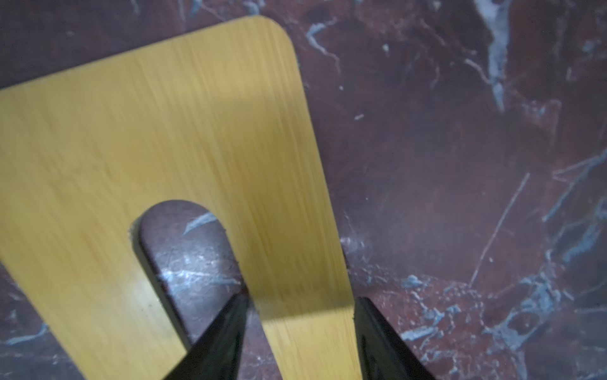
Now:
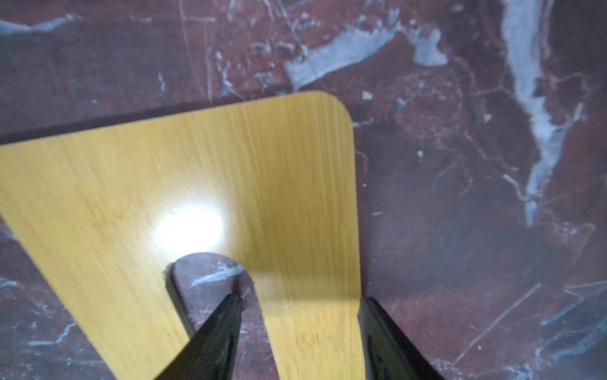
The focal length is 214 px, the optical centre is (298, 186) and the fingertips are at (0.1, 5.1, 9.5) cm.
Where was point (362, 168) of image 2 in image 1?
[335, 70]
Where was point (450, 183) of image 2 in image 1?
[420, 75]
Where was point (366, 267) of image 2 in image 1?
[359, 180]
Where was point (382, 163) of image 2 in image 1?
[352, 62]
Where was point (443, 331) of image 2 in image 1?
[450, 245]
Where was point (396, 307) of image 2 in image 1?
[398, 225]
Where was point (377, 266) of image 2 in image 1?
[369, 176]
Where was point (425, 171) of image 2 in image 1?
[393, 65]
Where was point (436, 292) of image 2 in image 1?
[433, 199]
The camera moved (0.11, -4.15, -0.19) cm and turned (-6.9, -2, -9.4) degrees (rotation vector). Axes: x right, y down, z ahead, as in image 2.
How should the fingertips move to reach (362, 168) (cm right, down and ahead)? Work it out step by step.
Match in image 1: (335, 70)
Lens distortion: small
Without the rotation = (335, 70) rotated by (6.9, 2, 9.4) degrees = (368, 42)
Parallax in y = 42 - 168 = -126 px
Pixels from centre = 42 - 186 = -144 px
Depth = (focal length × move down - pixels from centre × move ahead) / parallax = (214 × (-4.15) - (-144) × (-0.19)) / (-126) = (-888.1 - 27.36) / (-126) = -915.46 / (-126) = 7.3 cm
Right of the camera = (x - centre x) × depth / focal length = (362 - 298) × 7.3 / 214 = 2.2 cm
Down from the camera = (y - centre y) × depth / focal length = (168 - 186) × 7.3 / 214 = -0.6 cm
From the fingertips = (right, down, depth) - fingertips = (2.2, -0.6, 7.3) - (0.1, 5.1, 9.5) = (2.1, -5.7, -2.2) cm
Between the fingers? no
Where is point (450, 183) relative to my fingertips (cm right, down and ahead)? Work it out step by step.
Match in image 1: (420, 75)
Lens distortion: small
Without the rotation = (420, 75) rotated by (6.9, 2, 9.4) degrees = (459, 62)
Parallax in y = 62 - 183 = -121 px
Pixels from centre = 62 - 186 = -124 px
Depth = (focal length × move down - pixels from centre × move ahead) / parallax = (214 × (-4.15) - (-124) × (-0.19)) / (-121) = (-888.1 - 23.56) / (-121) = -911.66 / (-121) = 7.5 cm
Right of the camera = (x - centre x) × depth / focal length = (450 - 298) × 7.5 / 214 = 5.3 cm
Down from the camera = (y - centre y) × depth / focal length = (183 - 186) × 7.5 / 214 = -0.1 cm
From the fingertips = (right, down, depth) - fingertips = (5.3, -0.1, 7.5) - (0.1, 5.1, 9.5) = (5.2, -5.2, -2.0) cm
Between the fingers? no
